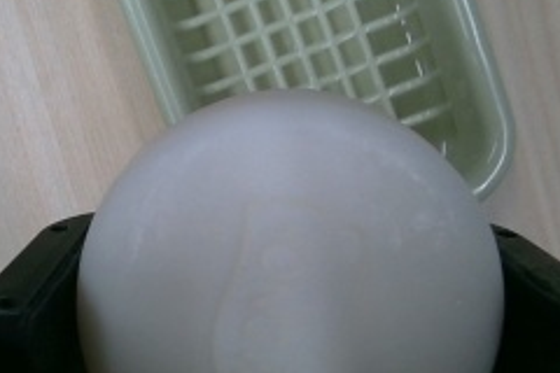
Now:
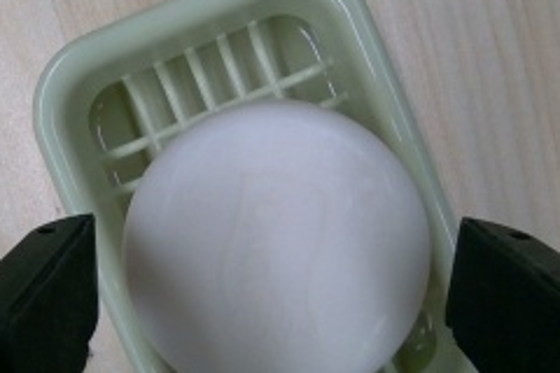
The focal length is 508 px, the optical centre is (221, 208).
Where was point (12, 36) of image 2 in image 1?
out of view
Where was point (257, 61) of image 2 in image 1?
out of view
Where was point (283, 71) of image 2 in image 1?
out of view
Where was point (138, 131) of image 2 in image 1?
out of view
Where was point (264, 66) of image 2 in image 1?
out of view
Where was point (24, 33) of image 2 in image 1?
out of view
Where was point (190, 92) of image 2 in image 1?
out of view
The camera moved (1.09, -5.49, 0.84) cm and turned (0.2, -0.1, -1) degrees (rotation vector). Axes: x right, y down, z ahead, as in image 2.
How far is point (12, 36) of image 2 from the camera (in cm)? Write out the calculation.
Match in image 1: out of view, so can't triangulate
Estimated depth ≈ 14.8 cm
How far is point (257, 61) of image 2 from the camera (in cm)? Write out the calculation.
Match in image 1: out of view, so can't triangulate
Estimated depth ≈ 14.2 cm
